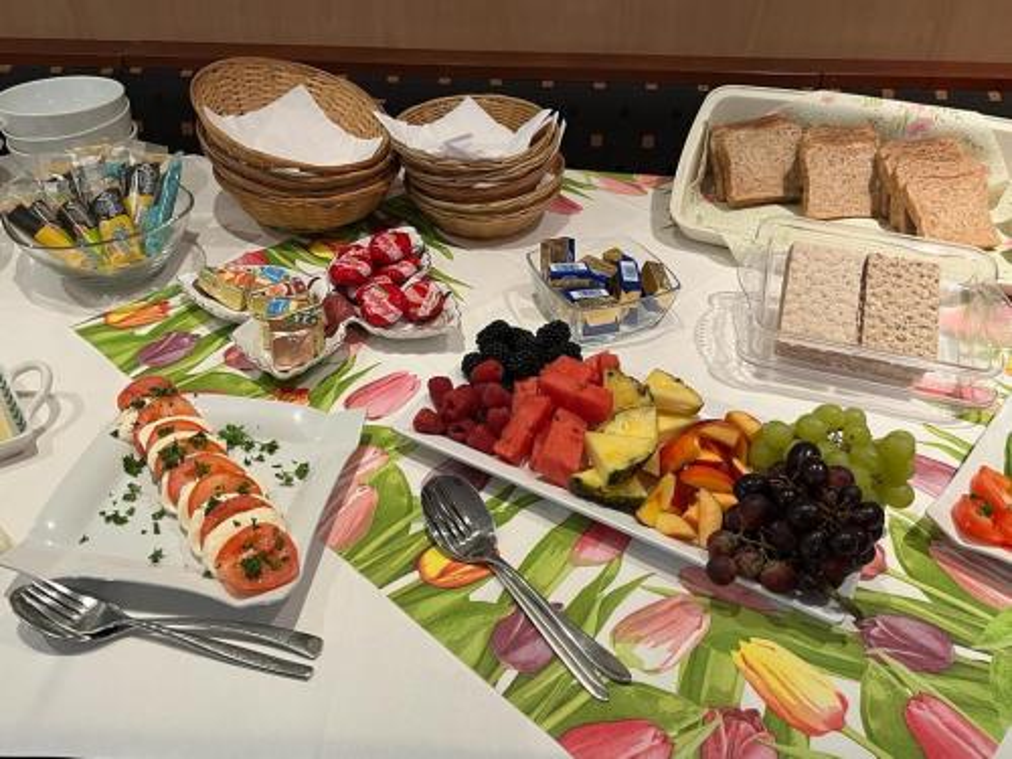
- Under 0.5 metres from the camera, the fork seen at [114, 616]? Yes or no?
- no
- Please tell me the depth of the stacked wicker basket seen at [280, 175] as seen from the camera.
- 1.37 metres
- What is the distance between the fruit platter seen at [675, 462] and the white serving platter seen at [602, 511], measured point to point?
- 0.07 metres
